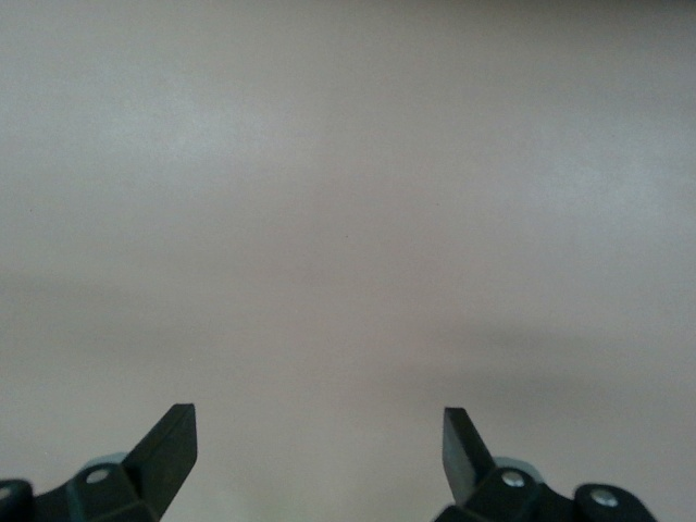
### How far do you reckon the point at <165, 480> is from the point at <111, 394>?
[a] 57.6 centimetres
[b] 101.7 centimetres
[a]

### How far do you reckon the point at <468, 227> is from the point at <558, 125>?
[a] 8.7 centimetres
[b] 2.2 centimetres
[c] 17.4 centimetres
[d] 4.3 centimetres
[c]

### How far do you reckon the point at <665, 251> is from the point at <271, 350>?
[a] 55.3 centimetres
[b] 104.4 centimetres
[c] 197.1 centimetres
[a]

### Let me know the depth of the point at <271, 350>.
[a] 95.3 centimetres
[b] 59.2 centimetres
[b]

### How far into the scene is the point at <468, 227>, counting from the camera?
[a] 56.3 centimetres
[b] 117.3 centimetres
[a]

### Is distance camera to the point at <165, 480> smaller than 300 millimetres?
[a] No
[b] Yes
[b]

